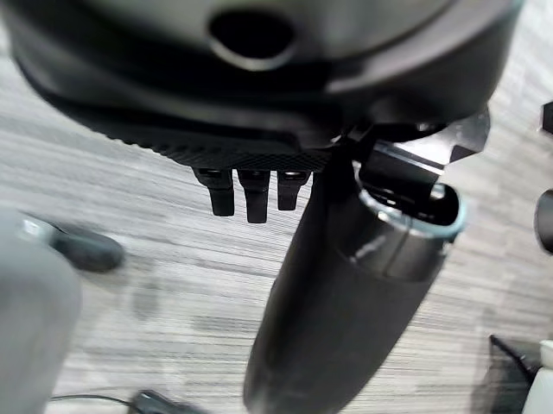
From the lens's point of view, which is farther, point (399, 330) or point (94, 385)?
point (94, 385)

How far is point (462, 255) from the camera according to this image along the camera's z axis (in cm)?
82.5

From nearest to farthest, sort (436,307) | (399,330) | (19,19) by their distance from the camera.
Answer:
(19,19)
(399,330)
(436,307)

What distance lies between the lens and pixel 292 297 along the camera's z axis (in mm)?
77

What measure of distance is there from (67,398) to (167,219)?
37.3cm

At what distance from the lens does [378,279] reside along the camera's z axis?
6.3 cm

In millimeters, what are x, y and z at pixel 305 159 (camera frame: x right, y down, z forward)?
(5, -17, 80)

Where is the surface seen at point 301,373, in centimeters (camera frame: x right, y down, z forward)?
(0.4, 4.9, 8.1)

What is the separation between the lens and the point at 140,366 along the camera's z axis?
52.5 cm

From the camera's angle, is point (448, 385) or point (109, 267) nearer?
point (109, 267)

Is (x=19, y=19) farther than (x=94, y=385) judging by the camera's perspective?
No

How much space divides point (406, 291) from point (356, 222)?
0.84 inches

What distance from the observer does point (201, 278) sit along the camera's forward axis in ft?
1.847

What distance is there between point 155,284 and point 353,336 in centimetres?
55.6

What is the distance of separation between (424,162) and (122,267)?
589 millimetres

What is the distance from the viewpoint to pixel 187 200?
55.5 centimetres

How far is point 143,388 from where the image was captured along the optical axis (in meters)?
0.527

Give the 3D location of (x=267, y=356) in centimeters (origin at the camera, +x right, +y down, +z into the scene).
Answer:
(-0.7, 4.7, 8.9)

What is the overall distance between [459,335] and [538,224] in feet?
1.705

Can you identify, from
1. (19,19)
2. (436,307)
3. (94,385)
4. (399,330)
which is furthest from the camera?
(436,307)

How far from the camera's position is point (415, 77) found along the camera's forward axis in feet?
0.155

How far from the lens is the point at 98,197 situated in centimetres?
50.3

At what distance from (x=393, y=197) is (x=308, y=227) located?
25 millimetres
